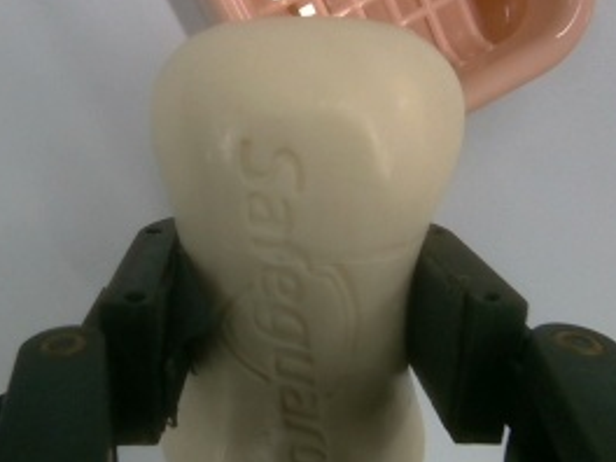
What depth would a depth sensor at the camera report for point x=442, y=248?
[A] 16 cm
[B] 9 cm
B
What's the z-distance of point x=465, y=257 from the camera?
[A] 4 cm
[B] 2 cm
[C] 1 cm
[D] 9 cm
D
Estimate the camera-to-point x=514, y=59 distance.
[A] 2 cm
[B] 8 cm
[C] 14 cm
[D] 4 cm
C
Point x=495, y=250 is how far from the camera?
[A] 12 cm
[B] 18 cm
B
